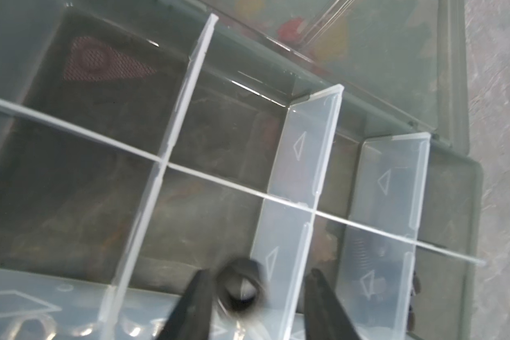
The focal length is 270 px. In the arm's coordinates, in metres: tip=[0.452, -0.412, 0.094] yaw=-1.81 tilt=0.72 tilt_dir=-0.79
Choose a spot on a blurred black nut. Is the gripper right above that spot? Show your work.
Blurred black nut: at (240, 289)
Spot straight below the gripper: (201, 240)
Gap right in the picture ≈ 0.016 m
Gap up in the picture ≈ -0.021 m
Picture right, in the arm's axes = (cos(yaw), sin(yaw)) = (cos(-1.81), sin(-1.81)) = (-0.237, -0.972)
Picture up, in the arm's axes = (-sin(yaw), cos(yaw)) = (0.972, -0.237)
Move = gap right × picture right + gap up × picture up = 0.016 × (-0.237, -0.972) + (-0.021) × (0.972, -0.237) = (-0.024, -0.011) m
Target = tip + move = (0.452, -0.412) + (-0.024, -0.011) = (0.428, -0.423) m
Distance to move = √((-0.024)² + (-0.011)²) = 0.026 m
Lined up (within 0.02 m)? 0.026 ≥ 0.02, so no
